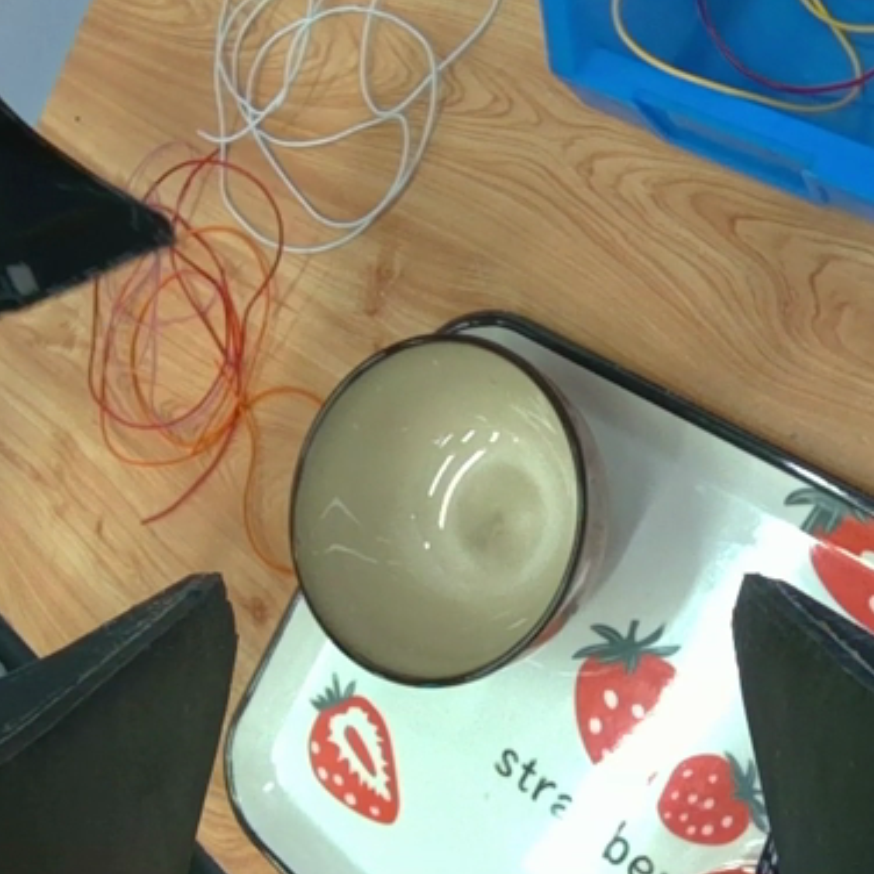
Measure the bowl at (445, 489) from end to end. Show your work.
Physical size ≈ 12.7 cm
Edges: (446, 335), (446, 682)
Size in pixels = 682 − 335 = 347 px
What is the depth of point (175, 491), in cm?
53.7
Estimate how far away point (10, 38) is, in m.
0.661
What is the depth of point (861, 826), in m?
0.096
